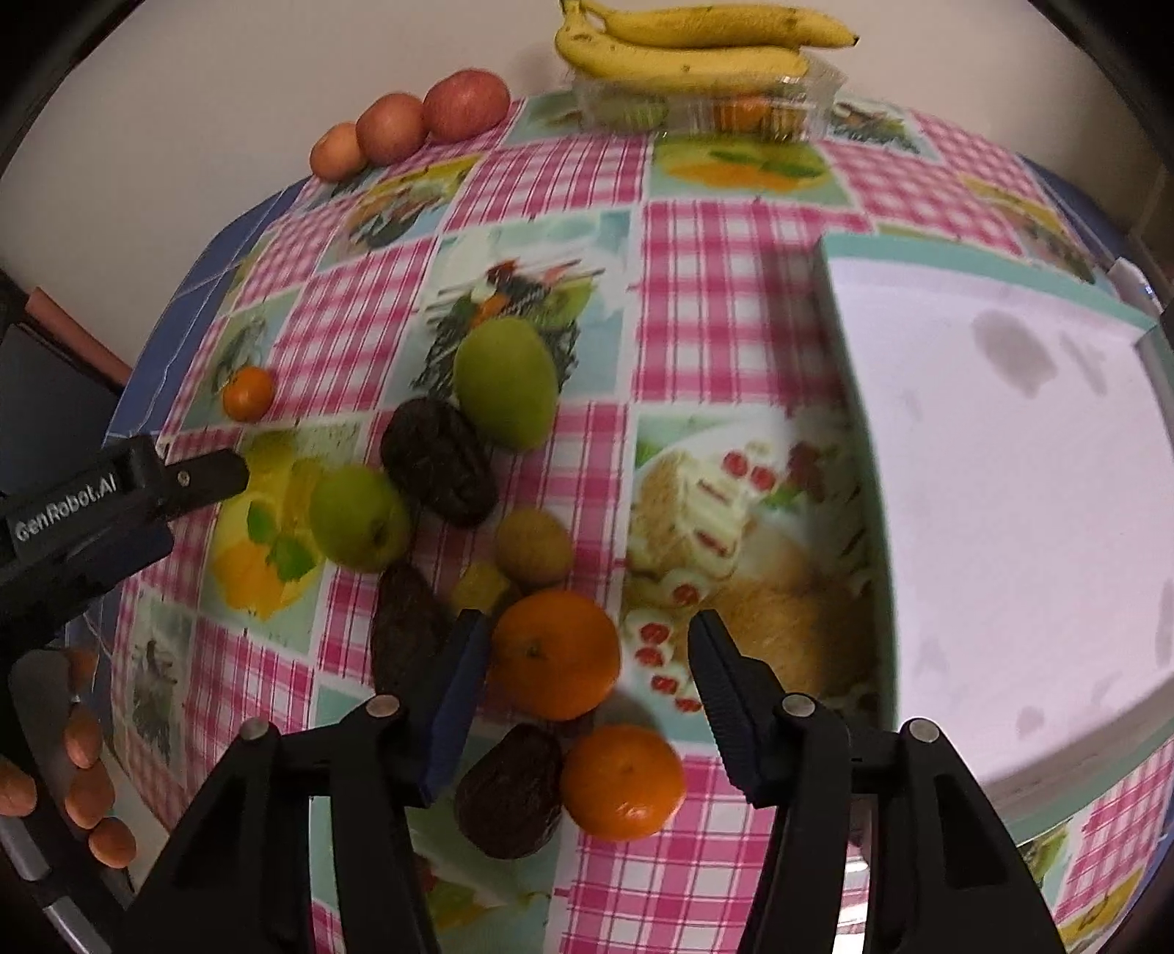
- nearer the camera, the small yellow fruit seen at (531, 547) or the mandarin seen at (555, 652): mandarin
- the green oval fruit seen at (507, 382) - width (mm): 40
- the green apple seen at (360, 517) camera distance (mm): 144
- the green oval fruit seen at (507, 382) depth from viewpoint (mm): 147
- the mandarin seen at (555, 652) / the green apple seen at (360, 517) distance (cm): 8.3
